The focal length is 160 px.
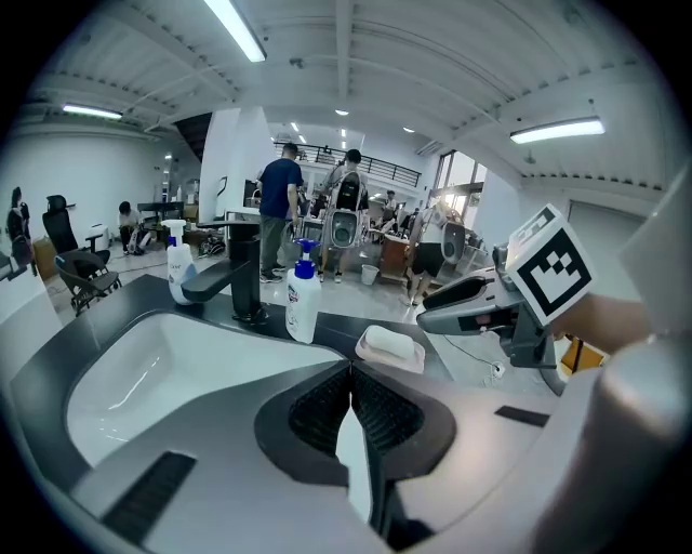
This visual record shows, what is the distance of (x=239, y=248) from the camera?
9.08 inches

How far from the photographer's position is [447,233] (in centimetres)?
165.3

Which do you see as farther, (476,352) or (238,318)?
(476,352)

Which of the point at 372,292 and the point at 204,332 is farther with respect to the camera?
the point at 372,292

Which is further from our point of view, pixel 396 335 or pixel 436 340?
pixel 436 340

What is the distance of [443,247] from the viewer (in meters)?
1.66

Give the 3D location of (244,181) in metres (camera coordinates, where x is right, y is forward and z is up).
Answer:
(-1.759, 2.242, 1.691)

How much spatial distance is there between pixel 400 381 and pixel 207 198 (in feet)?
13.06

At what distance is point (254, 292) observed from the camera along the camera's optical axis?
0.919 ft

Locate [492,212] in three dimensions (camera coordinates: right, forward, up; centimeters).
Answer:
(341.0, 297.6, 162.7)

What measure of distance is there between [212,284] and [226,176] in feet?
12.22

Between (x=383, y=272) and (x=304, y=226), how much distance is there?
145.5 cm

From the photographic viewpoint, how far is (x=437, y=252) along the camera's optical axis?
70.28 inches

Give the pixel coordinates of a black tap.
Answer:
(234, 285)

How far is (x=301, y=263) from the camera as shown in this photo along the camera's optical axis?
232 mm

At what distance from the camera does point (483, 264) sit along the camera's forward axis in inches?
120.95

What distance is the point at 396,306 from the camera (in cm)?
204.9

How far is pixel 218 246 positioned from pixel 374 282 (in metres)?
2.72
